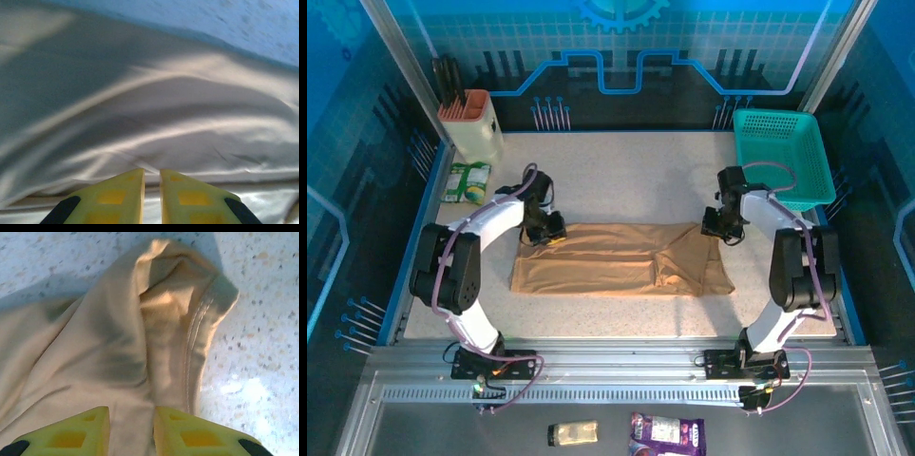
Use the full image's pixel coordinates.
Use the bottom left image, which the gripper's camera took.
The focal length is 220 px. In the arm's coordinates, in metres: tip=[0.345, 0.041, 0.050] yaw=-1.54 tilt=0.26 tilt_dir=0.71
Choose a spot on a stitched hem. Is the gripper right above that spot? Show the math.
Stitched hem: at (200, 329)
Where the gripper would land: (141, 377)
Offset right in the image: about 0.032 m
Offset up in the image: about 0.031 m
Image right, in the arm's axes = (cos(yaw), sin(yaw)) = (cos(-1.54), sin(-1.54)) = (0.031, -1.000)
Image up, in the arm's axes = (-sin(yaw), cos(yaw)) = (1.000, 0.031)
Move = offset right * image right + offset up * image up = 0.032 * (0.031, -1.000) + 0.031 * (1.000, 0.031) = (0.032, -0.031) m
New position = tip + move = (0.345, 0.041) + (0.032, -0.031) = (0.377, 0.010) m
Length of the move = sqrt(0.032^2 + (-0.031)^2) = 0.045 m
Lined up (within 0.02 m)? 0.045 >= 0.02, so no
